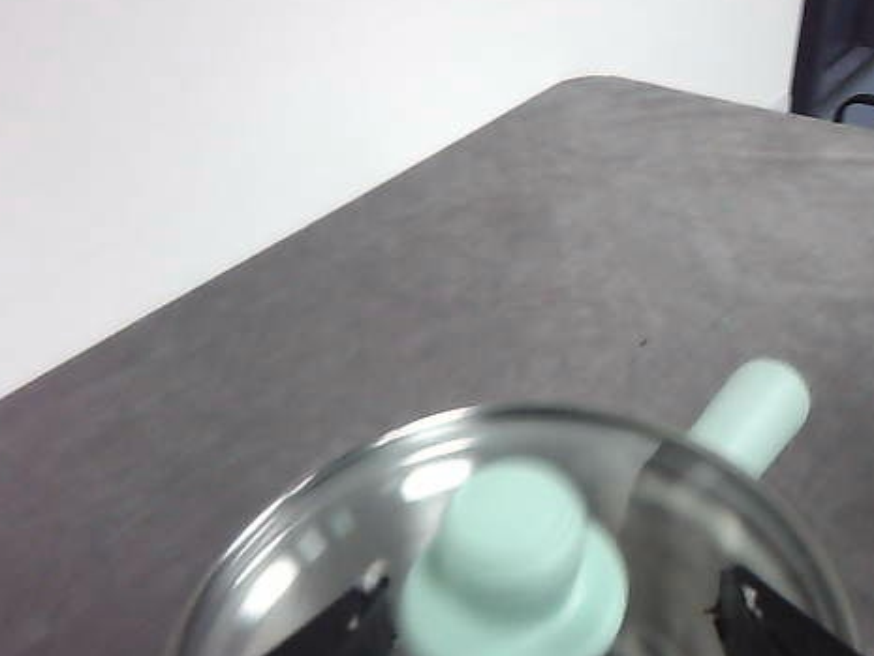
### how far is the pot handle located at 756,412 in front of gripper along the direction its pointing
Options: 6.9 cm | 17.3 cm | 10.9 cm
17.3 cm

### does the gripper need to shift left to line up with the pot handle located at 756,412
Options: Yes | No
No

